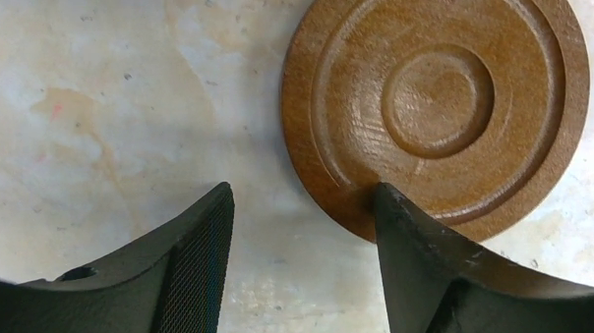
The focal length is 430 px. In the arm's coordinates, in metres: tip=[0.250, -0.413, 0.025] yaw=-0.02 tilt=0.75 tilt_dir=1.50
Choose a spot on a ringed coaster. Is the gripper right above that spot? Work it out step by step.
Ringed coaster: pixel (436, 80)
Going straight down, the gripper lands at: (302, 191)
Gap right in the image ≈ 0.047 m
Gap up in the image ≈ 0.040 m
Image right, in the arm's axes = (cos(yaw), sin(yaw)) = (cos(-0.02), sin(-0.02)) = (1.000, -0.020)
Image up, in the arm's axes = (-sin(yaw), cos(yaw)) = (0.020, 1.000)
Move = gap right × image right + gap up × image up = 0.047 × (1.000, -0.020) + 0.040 × (0.020, 1.000) = (0.048, 0.039) m
New position = tip + move = (0.250, -0.413) + (0.048, 0.039) = (0.298, -0.374) m
Length of the move = √(0.048² + 0.039²) = 0.062 m
Lined up (within 0.02 m)? 0.062 ≥ 0.02, so no
